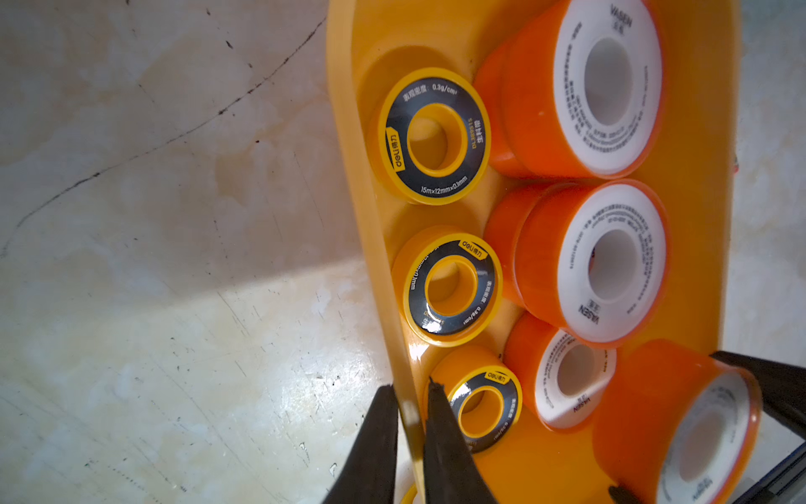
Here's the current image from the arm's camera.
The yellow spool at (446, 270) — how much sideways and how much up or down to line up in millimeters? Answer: right 21 mm, then up 10 mm
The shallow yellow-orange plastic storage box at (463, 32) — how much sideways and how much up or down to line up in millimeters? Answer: right 27 mm, then up 111 mm
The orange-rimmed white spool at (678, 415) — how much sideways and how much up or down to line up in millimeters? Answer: right 111 mm, then down 22 mm
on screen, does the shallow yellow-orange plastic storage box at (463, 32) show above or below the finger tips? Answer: above
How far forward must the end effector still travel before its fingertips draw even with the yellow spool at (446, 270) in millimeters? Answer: 63 mm
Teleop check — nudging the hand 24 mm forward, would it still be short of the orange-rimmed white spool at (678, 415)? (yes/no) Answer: no
